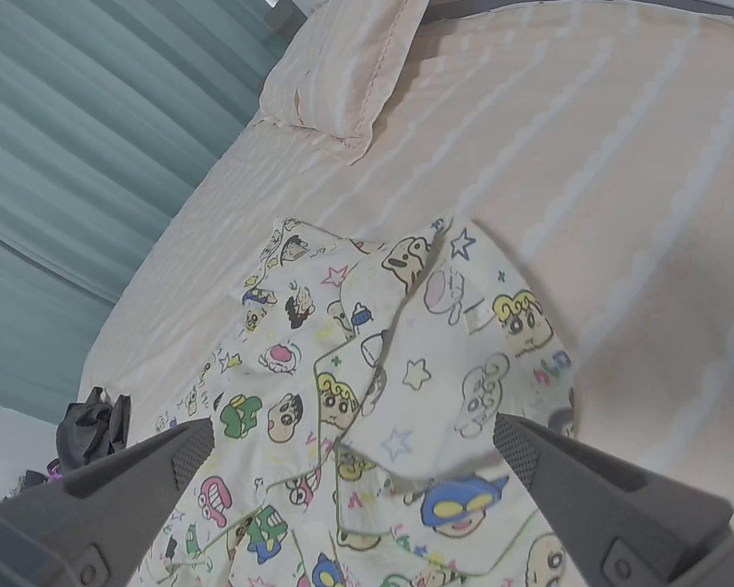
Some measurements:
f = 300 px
(1) Quick one: depth of the point at (369, 185)?
Solution: 35.9 cm
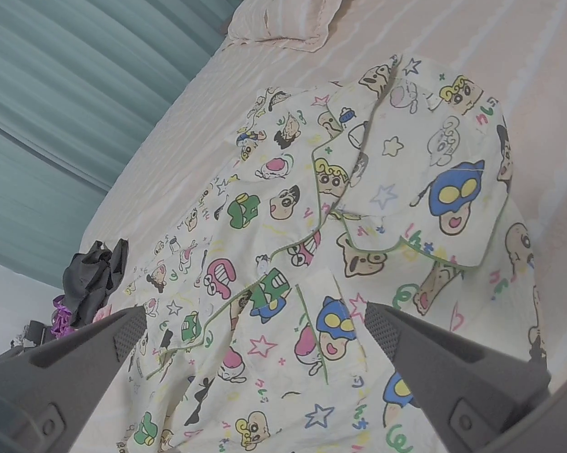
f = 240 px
(2) Quick one: depth of the point at (109, 57)?
Solution: 93.4 cm
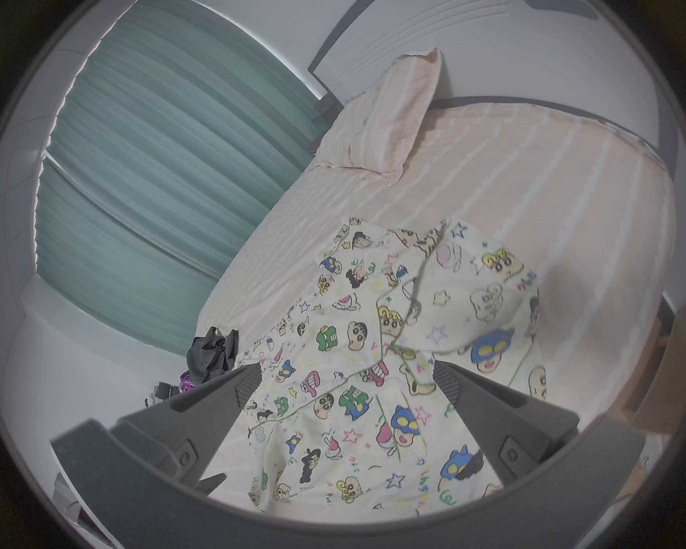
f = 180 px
(3) Quick one: depth of the point at (413, 411)?
Solution: 17.7 cm
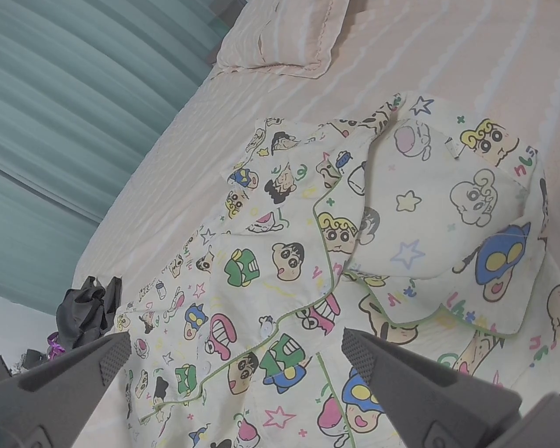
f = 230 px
(4) Quick one: depth of the point at (397, 312)?
Solution: 15.1 cm
